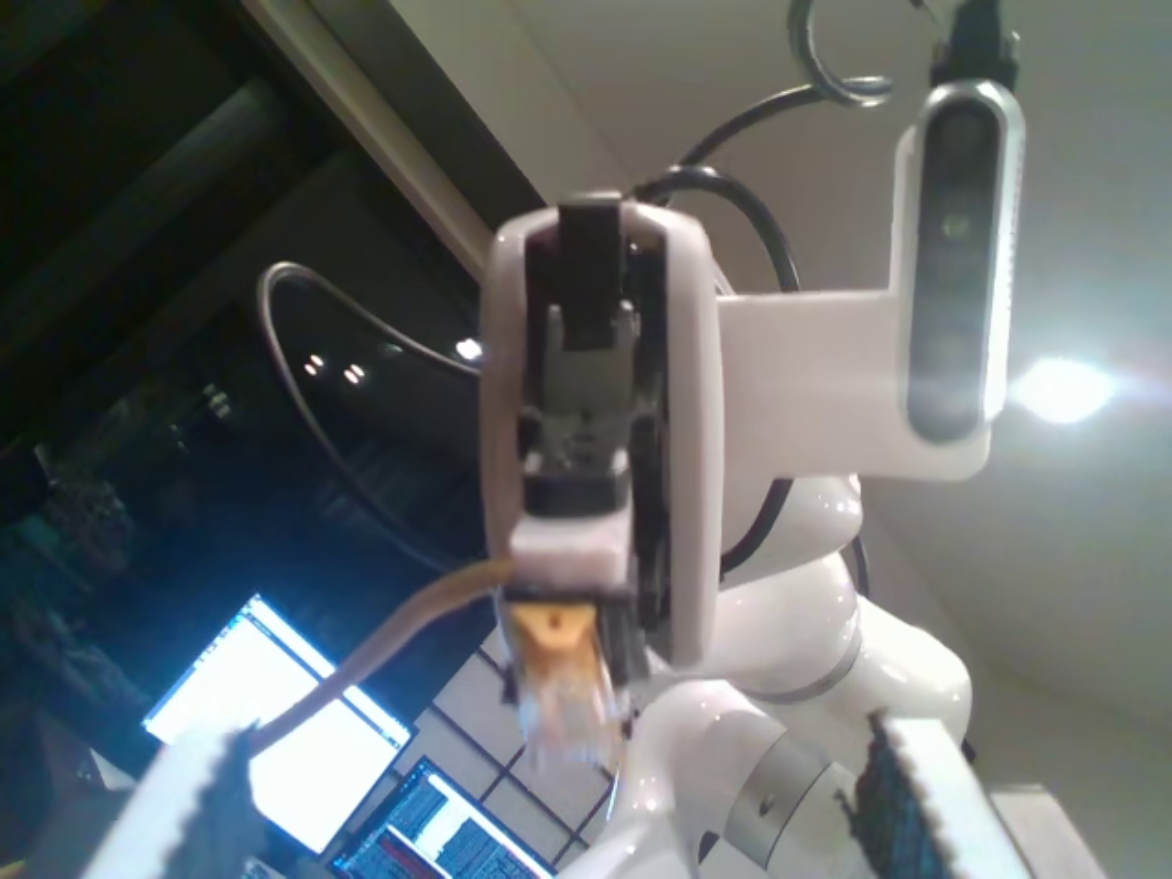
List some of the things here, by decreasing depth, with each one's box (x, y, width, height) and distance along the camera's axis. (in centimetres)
computer monitor: [331, 758, 222, 121], 253.4 cm
ceiling light: [1013, 357, 102, 68], 241.8 cm
computer monitor: [143, 595, 269, 258], 215.2 cm

